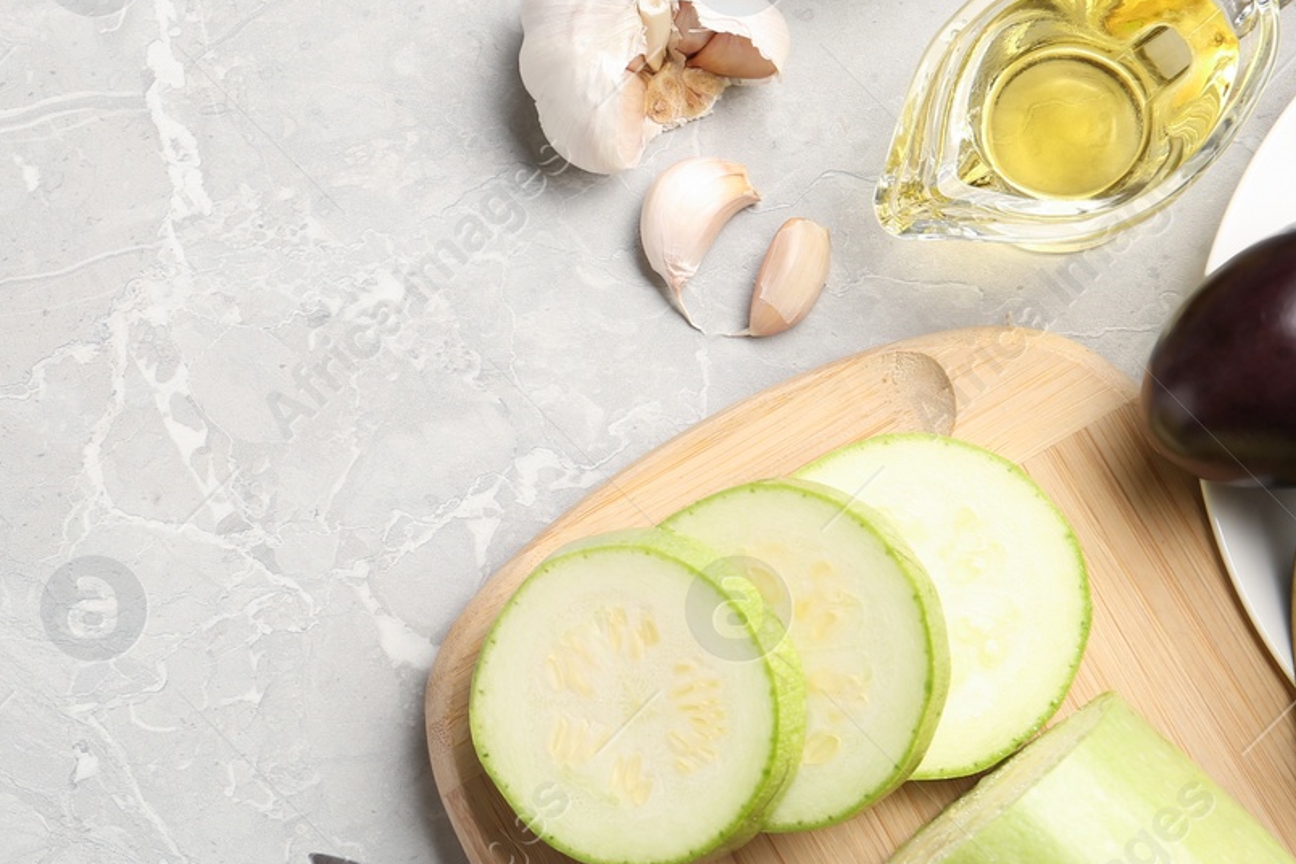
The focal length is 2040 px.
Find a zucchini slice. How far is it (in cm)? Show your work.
Pixel: (837, 635)
Endpoints: (782, 481), (890, 793)
Size in the image = sqrt((890 - 782)^2 + (793 - 481)^2) = 330 px
Real size ≈ 6.0 cm
Depth = focal length * real size / size in the image = 2040 * 6.0 / 330 = 37.1 cm
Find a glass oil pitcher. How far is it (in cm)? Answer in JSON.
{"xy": [1092, 84], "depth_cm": 41.7}
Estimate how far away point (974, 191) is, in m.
0.412
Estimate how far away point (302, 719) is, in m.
0.432
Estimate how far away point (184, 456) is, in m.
0.437
